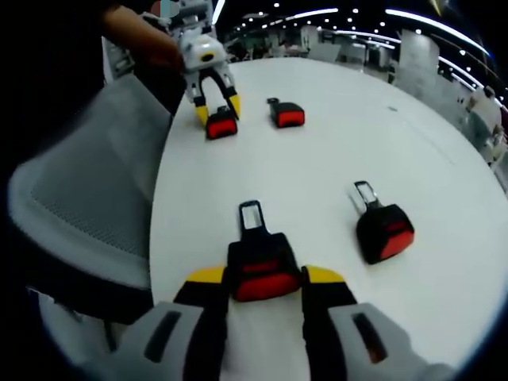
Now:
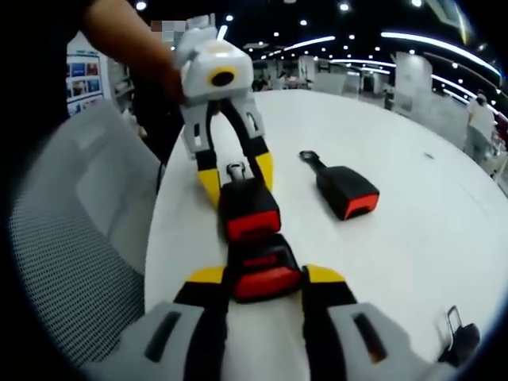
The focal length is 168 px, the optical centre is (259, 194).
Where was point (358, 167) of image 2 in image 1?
[309, 107]
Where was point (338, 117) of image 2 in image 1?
[316, 79]
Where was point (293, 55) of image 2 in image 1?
[295, 24]
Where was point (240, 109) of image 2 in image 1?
[219, 73]
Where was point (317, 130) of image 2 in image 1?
[290, 87]
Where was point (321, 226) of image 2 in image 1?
[265, 132]
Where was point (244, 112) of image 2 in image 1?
[222, 74]
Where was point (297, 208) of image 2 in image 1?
[253, 125]
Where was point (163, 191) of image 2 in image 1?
[173, 127]
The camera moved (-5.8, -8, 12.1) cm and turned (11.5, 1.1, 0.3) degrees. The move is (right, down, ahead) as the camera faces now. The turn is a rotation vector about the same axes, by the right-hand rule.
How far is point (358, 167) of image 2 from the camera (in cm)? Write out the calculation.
Same point in image 1: (309, 107)
Lens distortion: too large to triangulate
Estimated depth ≈ 23.6 cm
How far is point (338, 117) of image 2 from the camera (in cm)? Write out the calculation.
Same point in image 1: (316, 79)
Lens distortion: too large to triangulate
Estimated depth ≈ 48.8 cm
